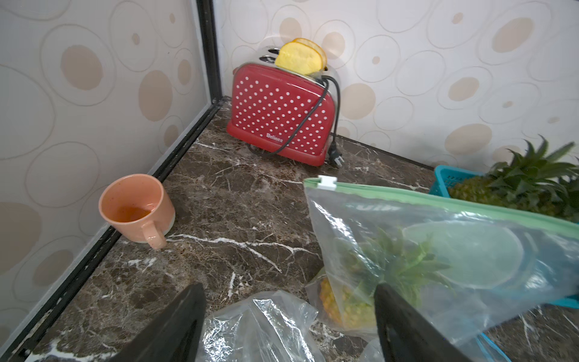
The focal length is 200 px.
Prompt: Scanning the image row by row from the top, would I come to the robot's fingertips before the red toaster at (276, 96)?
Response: no

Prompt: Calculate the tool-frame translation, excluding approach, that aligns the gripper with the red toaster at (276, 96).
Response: 2.3cm left, 4.3cm up

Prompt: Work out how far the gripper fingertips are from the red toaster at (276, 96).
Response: 41.5cm

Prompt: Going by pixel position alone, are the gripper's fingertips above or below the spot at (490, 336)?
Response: above

